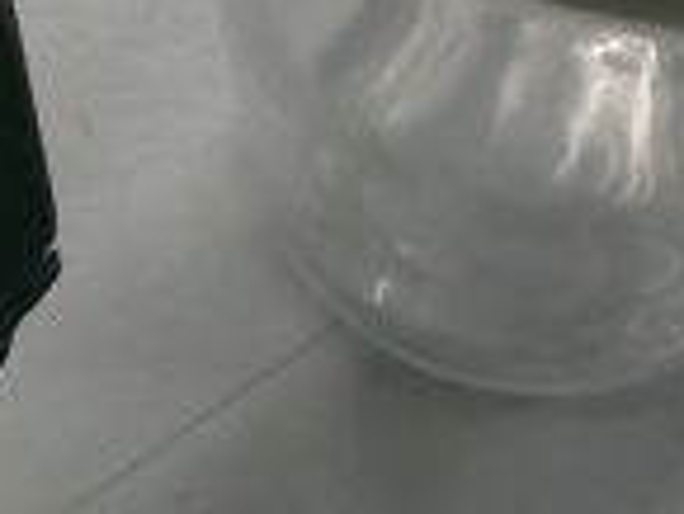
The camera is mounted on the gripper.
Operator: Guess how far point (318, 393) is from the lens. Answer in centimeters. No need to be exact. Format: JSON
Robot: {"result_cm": 15}
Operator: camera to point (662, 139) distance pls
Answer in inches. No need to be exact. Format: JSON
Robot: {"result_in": 6}
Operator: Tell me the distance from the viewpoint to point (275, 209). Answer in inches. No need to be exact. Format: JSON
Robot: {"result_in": 6}
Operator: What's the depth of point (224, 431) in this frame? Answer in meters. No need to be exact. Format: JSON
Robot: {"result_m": 0.15}
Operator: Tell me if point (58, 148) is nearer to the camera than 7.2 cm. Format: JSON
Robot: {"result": false}
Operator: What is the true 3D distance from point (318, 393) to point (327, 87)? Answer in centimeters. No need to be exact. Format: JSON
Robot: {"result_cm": 5}
